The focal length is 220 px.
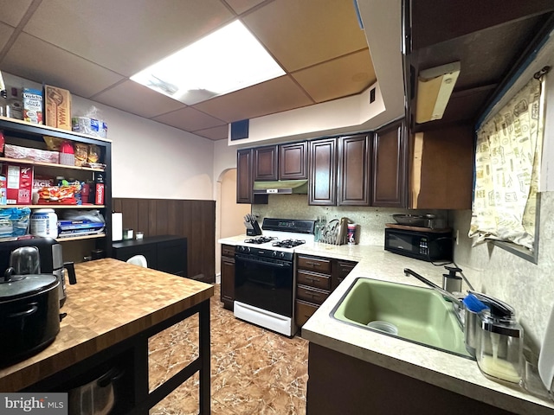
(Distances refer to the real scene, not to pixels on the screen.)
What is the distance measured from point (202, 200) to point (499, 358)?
12.4 feet

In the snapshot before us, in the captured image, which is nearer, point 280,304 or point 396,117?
point 396,117

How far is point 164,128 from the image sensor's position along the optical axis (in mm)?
3182

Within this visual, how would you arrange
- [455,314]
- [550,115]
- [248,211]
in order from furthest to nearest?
[248,211], [455,314], [550,115]

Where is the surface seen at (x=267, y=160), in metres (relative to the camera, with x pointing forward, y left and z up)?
(3.04, 0.13, 0.67)

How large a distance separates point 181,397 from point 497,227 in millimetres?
2272

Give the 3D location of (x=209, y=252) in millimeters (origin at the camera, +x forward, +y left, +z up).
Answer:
(3863, 1219, -815)

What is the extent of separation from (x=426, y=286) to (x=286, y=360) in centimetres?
144

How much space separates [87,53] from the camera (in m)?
1.63

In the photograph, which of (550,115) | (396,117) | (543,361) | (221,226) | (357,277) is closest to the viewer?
(543,361)

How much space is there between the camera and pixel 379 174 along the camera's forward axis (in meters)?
2.30

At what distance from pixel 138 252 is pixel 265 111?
2.27 m

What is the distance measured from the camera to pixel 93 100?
243cm

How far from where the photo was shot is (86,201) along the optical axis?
2.19m

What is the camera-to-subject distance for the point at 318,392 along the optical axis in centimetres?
89

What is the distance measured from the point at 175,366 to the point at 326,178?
2.45 metres

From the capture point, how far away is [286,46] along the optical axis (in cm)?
152

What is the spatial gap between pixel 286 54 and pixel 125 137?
92.1 inches

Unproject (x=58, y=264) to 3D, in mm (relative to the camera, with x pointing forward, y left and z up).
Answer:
(1207, 1225, -323)

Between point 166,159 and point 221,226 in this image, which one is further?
point 221,226

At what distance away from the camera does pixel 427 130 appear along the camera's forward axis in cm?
151

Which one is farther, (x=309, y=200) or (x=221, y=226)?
(x=221, y=226)

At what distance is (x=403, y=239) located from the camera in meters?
2.07
